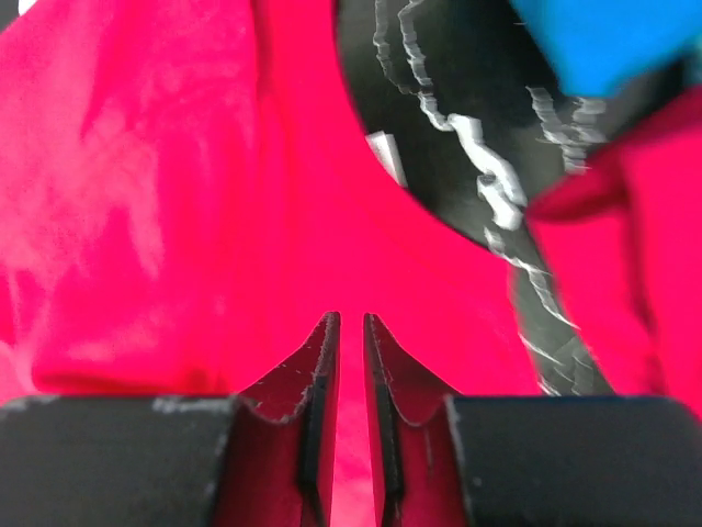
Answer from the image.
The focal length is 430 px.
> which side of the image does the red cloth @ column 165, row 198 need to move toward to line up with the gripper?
right
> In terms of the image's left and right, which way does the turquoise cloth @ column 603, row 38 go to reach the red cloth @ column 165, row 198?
left
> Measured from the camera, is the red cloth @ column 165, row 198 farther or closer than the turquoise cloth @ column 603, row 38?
farther
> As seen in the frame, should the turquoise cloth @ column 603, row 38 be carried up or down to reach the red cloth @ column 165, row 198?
down
